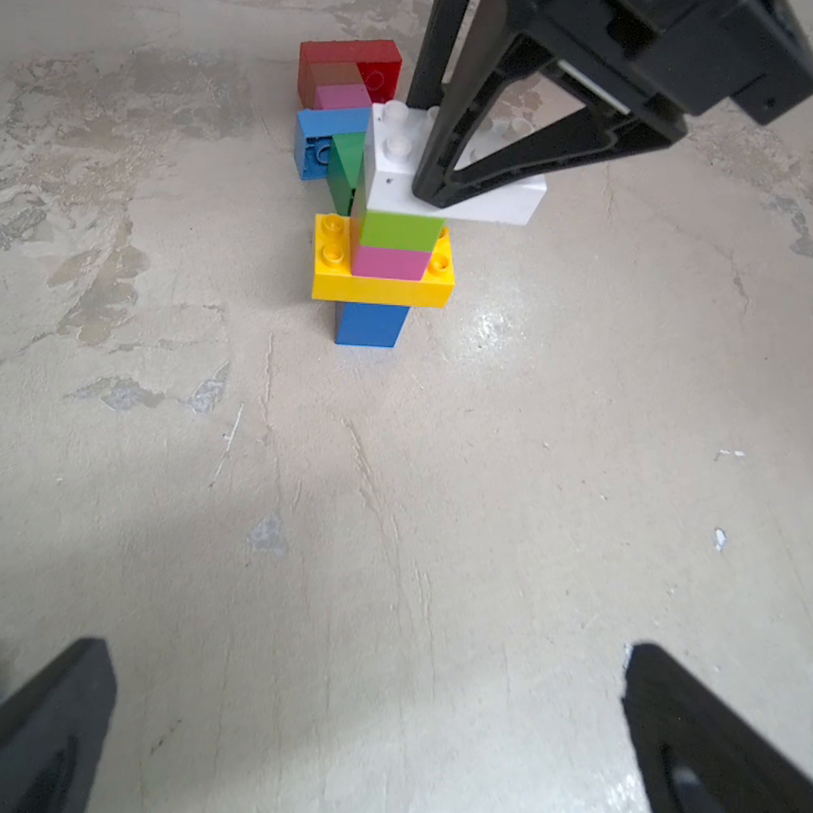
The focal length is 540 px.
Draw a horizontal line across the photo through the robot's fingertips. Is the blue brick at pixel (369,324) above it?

yes

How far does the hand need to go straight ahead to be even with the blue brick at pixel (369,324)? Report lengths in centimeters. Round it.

~18 centimeters

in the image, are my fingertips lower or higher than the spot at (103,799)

higher

